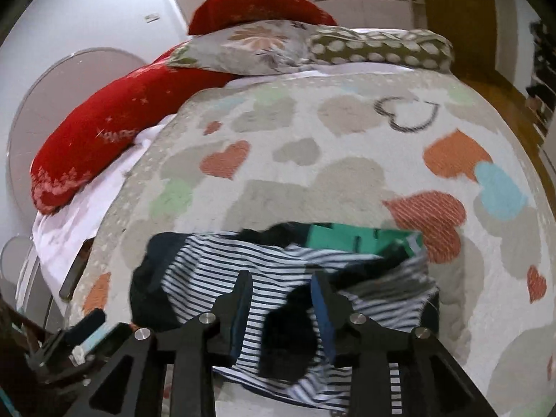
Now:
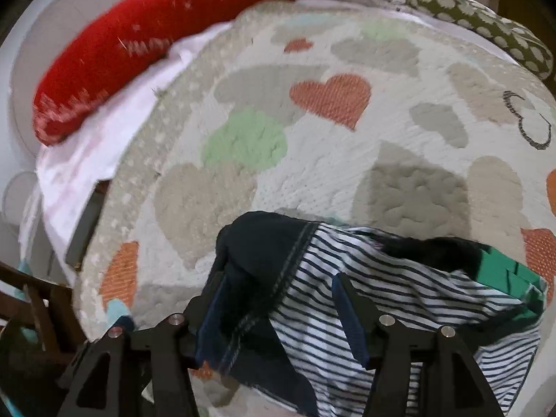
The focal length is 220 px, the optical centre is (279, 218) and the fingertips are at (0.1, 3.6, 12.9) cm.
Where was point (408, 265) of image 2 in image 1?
[240, 244]
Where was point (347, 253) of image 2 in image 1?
[205, 245]
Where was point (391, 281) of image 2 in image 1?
[230, 257]
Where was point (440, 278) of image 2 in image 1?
[274, 251]
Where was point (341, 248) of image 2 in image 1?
[202, 242]
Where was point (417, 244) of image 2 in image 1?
[256, 233]
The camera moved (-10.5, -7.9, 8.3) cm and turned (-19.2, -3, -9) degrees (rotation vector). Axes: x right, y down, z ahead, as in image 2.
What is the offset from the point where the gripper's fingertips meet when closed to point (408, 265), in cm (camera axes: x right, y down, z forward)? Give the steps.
Same point in image 1: (240, 244)
Lens distortion: too large to triangulate
Depth ~ 12.2 cm
Right of the camera ~ 8.3 cm
Down from the camera ~ 3.0 cm
From the fingertips = (right, down, depth) - fingertips = (8.3, 3.0, 12.2) - (0.1, 3.6, 12.9) = (8.2, -0.6, -0.7) cm
Between the fingers? no
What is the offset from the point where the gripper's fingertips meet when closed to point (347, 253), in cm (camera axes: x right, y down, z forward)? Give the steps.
Same point in image 1: (205, 245)
Lens distortion: small
Without the rotation = (205, 245) rotated by (19.2, 3, 9) degrees = (219, 160)
Shift in x = 219 - 347 = -128 px
Pixels from centre = 219 - 279 = -60 px
Depth = (focal length * move right - pixels from centre * move ahead) / shift = (220 * (-10.5) - (-60) * 8.3) / (-128) = (-2310 - (-498)) / (-128) = -1812 / (-128) = 14.2 cm
Right of the camera ~ 4.5 cm
Down from the camera ~ 2.3 cm
From the fingertips = (right, down, depth) - fingertips = (4.5, 2.3, 14.2) - (0.1, 3.6, 12.9) = (4.4, -1.3, 1.3) cm
Between the fingers? maybe
